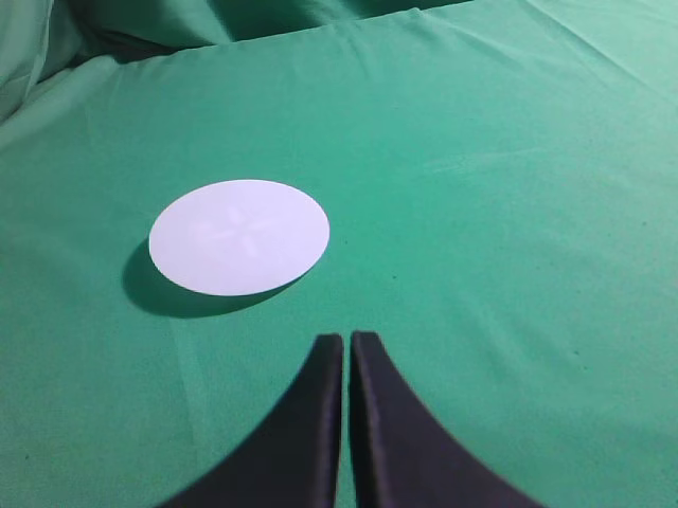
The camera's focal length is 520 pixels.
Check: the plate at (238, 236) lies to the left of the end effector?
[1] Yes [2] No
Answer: 1
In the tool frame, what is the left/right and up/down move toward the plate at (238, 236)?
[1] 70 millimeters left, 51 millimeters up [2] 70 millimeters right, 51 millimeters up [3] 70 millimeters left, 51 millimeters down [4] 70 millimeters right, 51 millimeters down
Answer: 3
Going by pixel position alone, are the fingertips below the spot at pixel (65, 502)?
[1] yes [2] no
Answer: 2
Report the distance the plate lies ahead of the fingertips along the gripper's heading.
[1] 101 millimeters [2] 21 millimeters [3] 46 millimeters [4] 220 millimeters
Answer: 4
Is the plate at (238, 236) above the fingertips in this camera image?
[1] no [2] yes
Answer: 2
